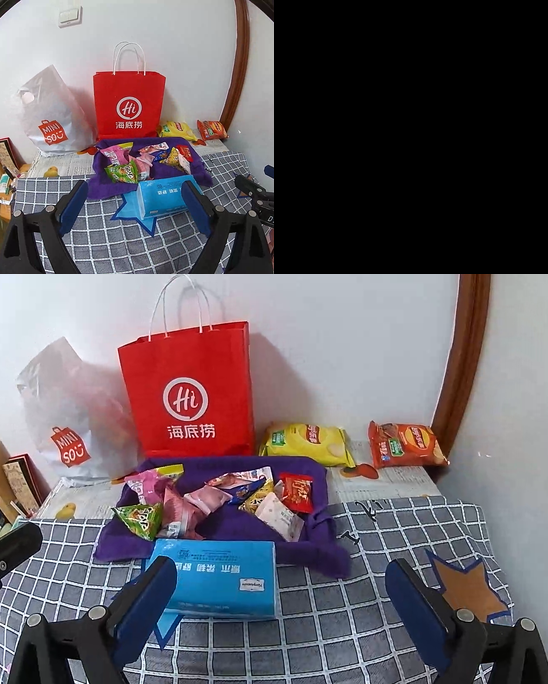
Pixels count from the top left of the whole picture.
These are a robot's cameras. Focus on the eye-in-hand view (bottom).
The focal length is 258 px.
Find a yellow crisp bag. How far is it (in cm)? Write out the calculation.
Pixel: (310, 442)
Opposite edges: (263, 440), (349, 449)
Size in pixels = sqrt((349 - 263)^2 + (449 - 440)^2) = 86 px
Physical size: about 17.8 cm
Depth = focal length * physical size / size in pixels = 258 * 17.8 / 86 = 53.4 cm
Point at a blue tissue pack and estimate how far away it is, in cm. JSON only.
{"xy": [217, 578], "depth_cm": 26.0}
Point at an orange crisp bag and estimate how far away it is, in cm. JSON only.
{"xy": [404, 444], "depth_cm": 51.8}
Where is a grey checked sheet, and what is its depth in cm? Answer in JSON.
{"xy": [318, 661], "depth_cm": 23.8}
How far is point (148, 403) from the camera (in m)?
0.403
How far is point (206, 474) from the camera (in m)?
0.480
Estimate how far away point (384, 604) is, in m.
0.286
